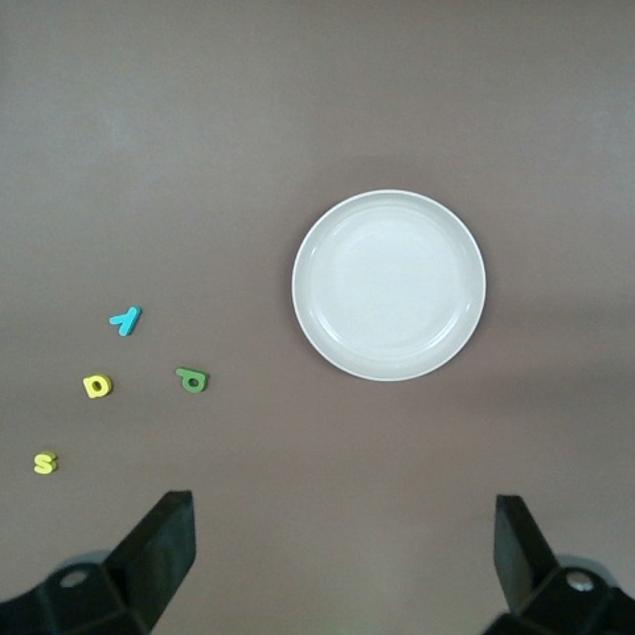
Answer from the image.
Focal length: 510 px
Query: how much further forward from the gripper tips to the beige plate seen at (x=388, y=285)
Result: Roughly 0.387 meters
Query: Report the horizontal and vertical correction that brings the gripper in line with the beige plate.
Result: 0.020 meters right, then 0.052 meters up
